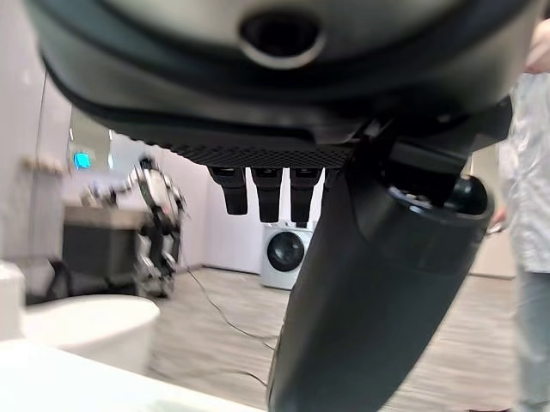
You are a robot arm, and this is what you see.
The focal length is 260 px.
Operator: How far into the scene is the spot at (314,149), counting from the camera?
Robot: 8.0 centimeters
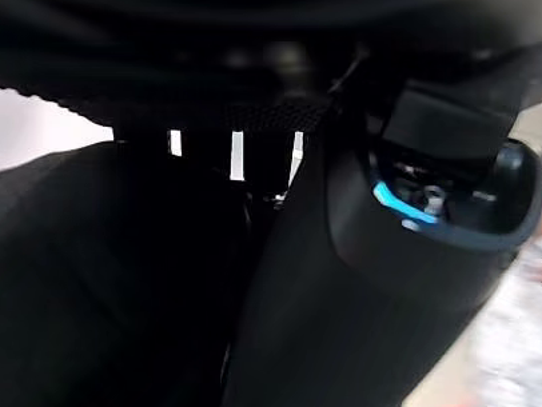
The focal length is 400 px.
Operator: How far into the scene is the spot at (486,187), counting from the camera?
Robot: 6.8 centimeters
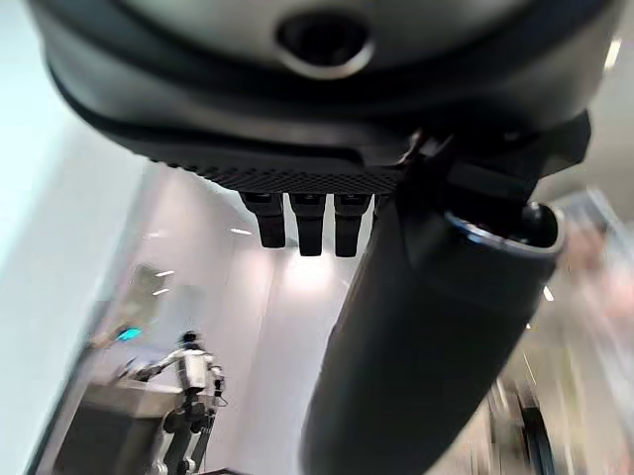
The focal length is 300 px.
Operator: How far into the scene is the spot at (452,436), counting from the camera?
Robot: 8.8 centimeters
